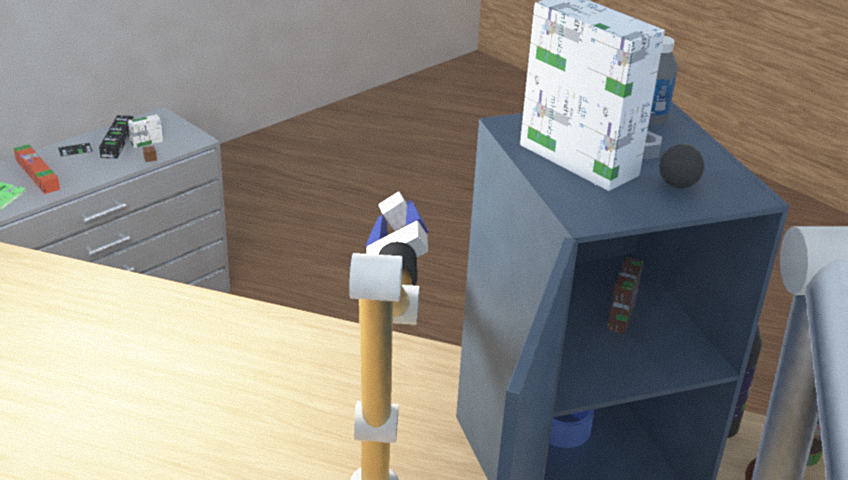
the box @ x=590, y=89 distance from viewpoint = 4.4 ft
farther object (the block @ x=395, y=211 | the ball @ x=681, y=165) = the block
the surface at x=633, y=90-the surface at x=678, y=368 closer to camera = the surface at x=633, y=90
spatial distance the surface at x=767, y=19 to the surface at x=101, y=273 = 8.8 ft
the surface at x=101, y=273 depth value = 7.0 ft
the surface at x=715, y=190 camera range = 4.5 ft
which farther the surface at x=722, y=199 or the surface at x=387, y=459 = the surface at x=387, y=459
